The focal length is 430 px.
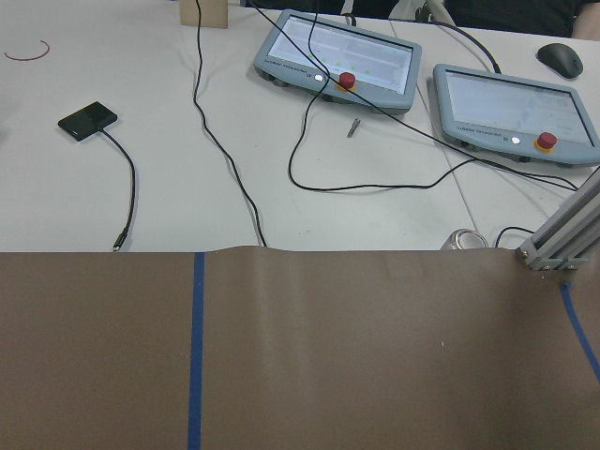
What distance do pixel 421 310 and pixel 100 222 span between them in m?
0.421

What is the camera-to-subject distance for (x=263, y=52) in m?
0.805

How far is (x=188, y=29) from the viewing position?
86.2 cm

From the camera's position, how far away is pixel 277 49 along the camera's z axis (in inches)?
32.16

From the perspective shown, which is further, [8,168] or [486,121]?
[486,121]

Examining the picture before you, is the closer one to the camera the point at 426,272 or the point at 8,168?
the point at 426,272

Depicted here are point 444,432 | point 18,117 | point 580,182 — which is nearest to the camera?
point 444,432

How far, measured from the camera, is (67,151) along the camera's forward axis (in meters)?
0.639

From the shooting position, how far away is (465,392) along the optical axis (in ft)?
1.336

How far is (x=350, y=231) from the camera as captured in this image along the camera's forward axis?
633mm

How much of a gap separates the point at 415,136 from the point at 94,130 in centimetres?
53.2

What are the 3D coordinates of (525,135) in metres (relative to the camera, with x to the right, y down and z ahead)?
(0.398, -0.162, 0.768)

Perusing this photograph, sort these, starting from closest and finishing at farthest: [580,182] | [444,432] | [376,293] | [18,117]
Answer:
[444,432]
[376,293]
[18,117]
[580,182]

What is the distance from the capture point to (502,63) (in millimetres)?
967

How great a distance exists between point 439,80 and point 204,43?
458 mm

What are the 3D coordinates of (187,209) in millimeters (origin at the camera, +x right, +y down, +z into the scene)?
(-158, -24, 613)

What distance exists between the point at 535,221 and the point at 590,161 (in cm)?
18.0

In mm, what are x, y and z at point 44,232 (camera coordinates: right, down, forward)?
(-328, 8, 557)

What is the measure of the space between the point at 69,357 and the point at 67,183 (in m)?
0.318

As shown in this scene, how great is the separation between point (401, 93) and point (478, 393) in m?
0.554

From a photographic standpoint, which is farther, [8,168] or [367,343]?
[8,168]

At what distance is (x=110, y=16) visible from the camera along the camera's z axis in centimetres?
84.8

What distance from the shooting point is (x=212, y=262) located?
44.4 centimetres
